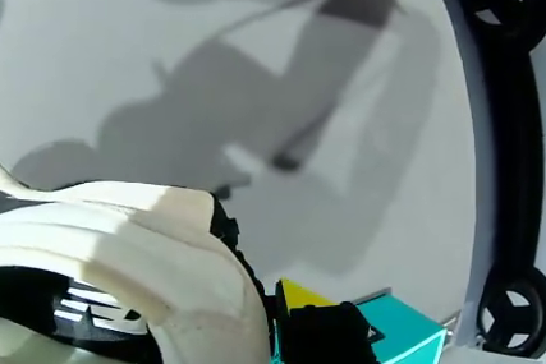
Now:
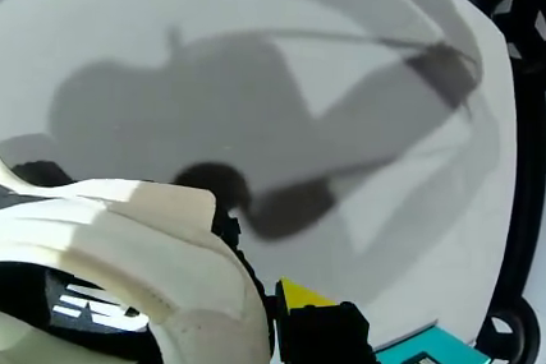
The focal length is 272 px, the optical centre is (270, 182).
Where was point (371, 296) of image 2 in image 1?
[280, 256]
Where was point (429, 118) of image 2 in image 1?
[318, 78]
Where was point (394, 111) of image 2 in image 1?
[272, 79]
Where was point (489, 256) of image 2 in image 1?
[448, 217]
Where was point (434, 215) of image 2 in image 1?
[344, 172]
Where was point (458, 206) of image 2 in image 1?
[380, 162]
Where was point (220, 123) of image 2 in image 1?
[116, 116]
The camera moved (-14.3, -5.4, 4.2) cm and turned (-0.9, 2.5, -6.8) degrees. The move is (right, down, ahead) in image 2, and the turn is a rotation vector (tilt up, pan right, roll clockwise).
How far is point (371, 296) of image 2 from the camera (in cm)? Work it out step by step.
In image 1: (280, 256)
Lens distortion: too large to triangulate
Estimated depth ≈ 30.9 cm
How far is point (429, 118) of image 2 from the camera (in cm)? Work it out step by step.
In image 1: (318, 78)
Lens distortion: too large to triangulate
Estimated depth ≈ 31.0 cm
